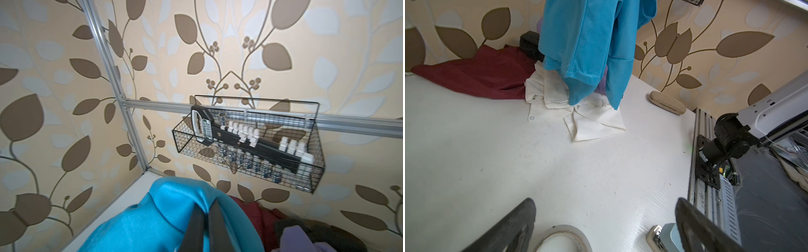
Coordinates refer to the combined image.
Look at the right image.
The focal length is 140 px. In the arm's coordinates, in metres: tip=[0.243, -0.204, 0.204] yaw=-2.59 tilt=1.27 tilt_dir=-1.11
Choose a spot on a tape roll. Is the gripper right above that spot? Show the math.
Tape roll: pixel (563, 228)
Spot straight below the gripper: (570, 247)
Error right in the image ≈ -0.017 m
Error up in the image ≈ 0.015 m
Image right, in the arm's axes = (cos(yaw), sin(yaw)) = (cos(-2.59), sin(-2.59)) = (-0.852, -0.524)
Image up, in the arm's axes = (-sin(yaw), cos(yaw)) = (0.524, -0.852)
Move = error right × image right + error up × image up = -0.017 × (-0.852, -0.524) + 0.015 × (0.524, -0.852) = (0.022, -0.004) m
New position = tip + move = (0.243, -0.204) + (0.022, -0.004) = (0.265, -0.208) m
Length of the move = √(0.022² + (-0.004)²) = 0.022 m
Lined up (within 0.02 m)? 0.022 ≥ 0.02, so no
